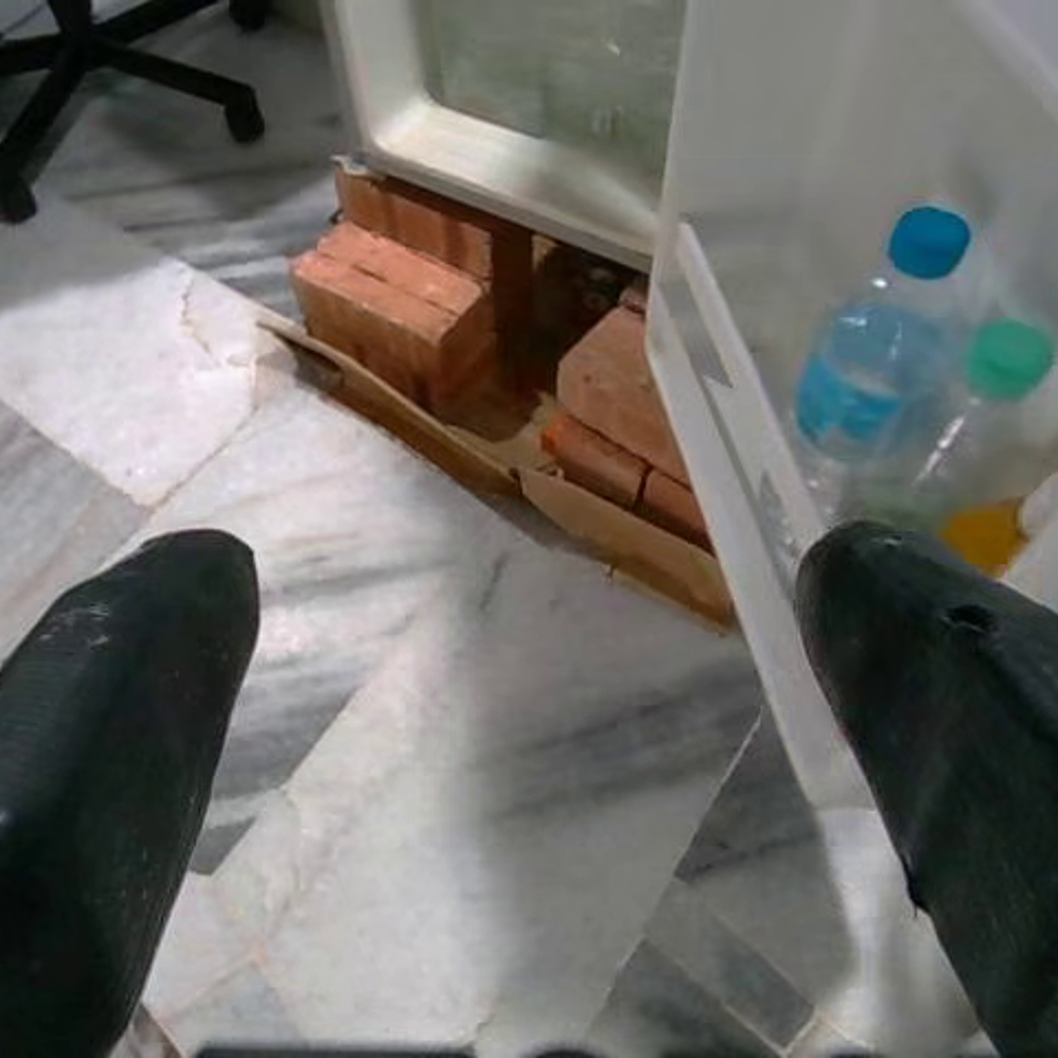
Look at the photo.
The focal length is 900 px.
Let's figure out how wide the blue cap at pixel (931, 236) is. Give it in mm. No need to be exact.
30 mm

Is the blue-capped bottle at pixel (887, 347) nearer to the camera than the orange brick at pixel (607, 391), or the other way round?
the blue-capped bottle

